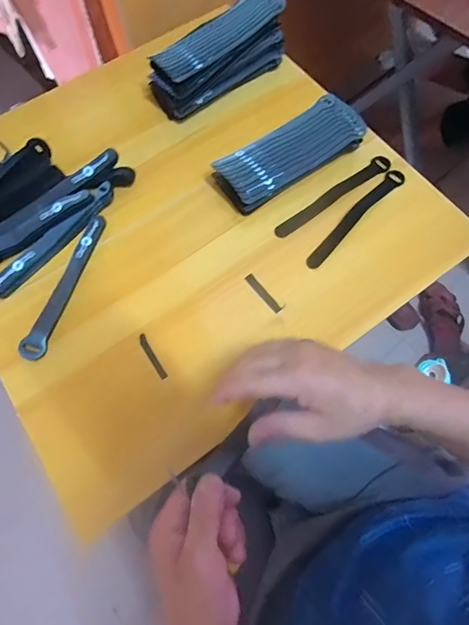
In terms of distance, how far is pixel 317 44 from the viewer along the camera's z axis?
1004mm

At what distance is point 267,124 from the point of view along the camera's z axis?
647 mm

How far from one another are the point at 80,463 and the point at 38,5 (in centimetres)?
74.4

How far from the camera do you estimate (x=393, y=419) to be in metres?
0.32

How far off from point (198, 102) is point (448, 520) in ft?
1.99

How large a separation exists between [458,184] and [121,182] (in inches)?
31.91

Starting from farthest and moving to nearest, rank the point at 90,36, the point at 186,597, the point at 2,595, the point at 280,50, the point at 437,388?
the point at 2,595, the point at 90,36, the point at 280,50, the point at 437,388, the point at 186,597

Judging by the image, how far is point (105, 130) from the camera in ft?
2.81

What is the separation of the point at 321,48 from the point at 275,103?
535mm

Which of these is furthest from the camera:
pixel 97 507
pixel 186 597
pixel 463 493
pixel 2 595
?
pixel 2 595

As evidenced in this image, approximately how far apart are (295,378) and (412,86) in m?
0.85

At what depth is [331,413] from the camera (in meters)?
0.31

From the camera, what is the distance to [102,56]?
2.360 feet

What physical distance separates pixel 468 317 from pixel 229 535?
100.8cm

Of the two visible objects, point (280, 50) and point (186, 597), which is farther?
point (280, 50)

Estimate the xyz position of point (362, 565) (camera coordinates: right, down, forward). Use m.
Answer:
(0.113, 0.225, 0.344)

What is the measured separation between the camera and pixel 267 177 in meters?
0.51

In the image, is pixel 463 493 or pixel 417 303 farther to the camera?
pixel 417 303

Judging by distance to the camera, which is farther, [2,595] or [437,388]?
[2,595]

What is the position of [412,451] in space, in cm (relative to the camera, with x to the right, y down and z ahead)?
(21.8, 17.0, 47.4)

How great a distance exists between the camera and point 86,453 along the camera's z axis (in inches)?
16.62

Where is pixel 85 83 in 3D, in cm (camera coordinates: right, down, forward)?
(-30.3, -46.6, 78.8)

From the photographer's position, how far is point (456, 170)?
0.93 m
